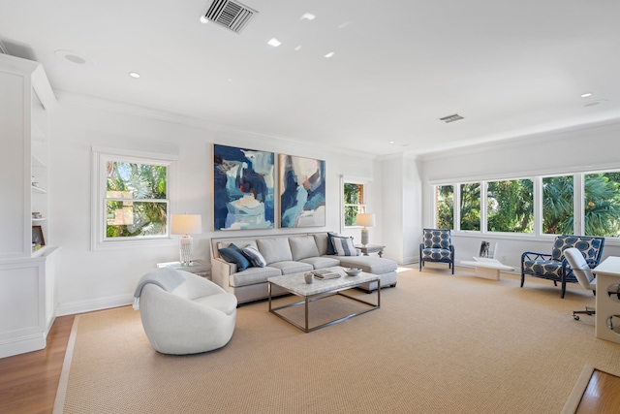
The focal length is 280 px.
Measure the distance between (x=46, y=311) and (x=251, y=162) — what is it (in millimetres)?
3311

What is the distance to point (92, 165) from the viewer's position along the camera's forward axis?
12.3 feet

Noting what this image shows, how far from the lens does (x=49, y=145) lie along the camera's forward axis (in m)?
3.52

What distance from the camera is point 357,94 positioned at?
3559 mm

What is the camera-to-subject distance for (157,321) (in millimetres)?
2473

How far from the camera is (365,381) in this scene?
2195mm

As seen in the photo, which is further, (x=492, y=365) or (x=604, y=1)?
(x=492, y=365)

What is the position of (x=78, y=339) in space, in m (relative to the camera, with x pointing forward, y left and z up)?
(2.91, 2.38, -1.36)

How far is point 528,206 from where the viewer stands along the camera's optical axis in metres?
5.87

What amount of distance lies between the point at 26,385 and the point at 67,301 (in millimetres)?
1722

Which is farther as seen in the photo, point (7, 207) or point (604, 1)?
point (7, 207)

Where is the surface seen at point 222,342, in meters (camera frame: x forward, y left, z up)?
(2.66, 0.82, -1.27)

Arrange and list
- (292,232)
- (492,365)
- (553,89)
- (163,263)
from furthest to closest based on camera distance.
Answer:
(292,232)
(163,263)
(553,89)
(492,365)

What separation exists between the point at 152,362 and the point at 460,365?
268 centimetres

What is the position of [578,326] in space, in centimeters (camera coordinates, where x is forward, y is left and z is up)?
(323, -306, -136)

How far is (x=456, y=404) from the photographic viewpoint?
193 centimetres

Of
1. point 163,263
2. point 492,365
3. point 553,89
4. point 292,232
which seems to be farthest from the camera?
point 292,232

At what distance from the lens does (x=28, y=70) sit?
2.67 m

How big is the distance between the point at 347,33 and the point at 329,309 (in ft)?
10.4

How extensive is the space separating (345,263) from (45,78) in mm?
4541

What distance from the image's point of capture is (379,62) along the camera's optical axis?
2.79 m

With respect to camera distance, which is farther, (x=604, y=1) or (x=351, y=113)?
(x=351, y=113)

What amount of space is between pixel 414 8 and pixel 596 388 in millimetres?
3140
